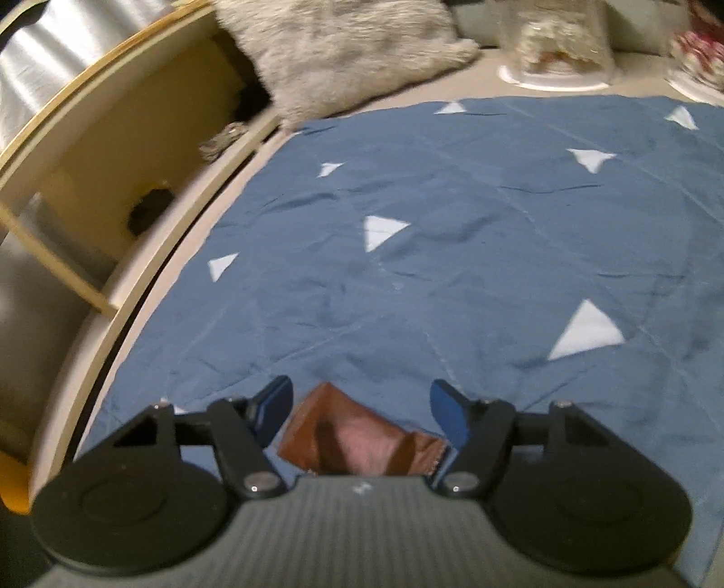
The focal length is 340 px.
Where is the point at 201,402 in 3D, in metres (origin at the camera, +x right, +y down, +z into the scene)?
(-0.126, 0.074, 0.234)

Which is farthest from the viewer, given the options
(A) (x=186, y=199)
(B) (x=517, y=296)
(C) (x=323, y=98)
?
(A) (x=186, y=199)

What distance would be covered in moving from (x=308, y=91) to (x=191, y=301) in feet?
1.19

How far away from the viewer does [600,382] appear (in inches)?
5.31

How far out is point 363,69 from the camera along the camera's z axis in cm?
41.5

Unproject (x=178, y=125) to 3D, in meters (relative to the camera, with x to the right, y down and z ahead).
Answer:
(-0.421, -0.415, 0.600)

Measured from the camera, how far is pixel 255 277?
29.1 cm

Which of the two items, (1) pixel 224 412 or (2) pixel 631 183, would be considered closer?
(1) pixel 224 412

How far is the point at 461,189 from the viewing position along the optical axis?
0.825ft

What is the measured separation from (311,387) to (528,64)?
0.48 meters

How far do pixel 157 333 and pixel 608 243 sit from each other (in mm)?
404

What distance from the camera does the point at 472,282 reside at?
8.01 inches

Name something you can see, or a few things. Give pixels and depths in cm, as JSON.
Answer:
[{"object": "wooden shelf", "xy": [91, 158], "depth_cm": 45.6}, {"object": "brown packet", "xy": [357, 438], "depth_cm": 17.0}]

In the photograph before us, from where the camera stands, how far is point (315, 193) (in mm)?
326

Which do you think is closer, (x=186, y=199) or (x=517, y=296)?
(x=517, y=296)

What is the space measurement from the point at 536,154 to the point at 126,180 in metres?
0.72

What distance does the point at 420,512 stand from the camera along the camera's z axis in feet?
0.16

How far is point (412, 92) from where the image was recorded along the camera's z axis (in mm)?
440
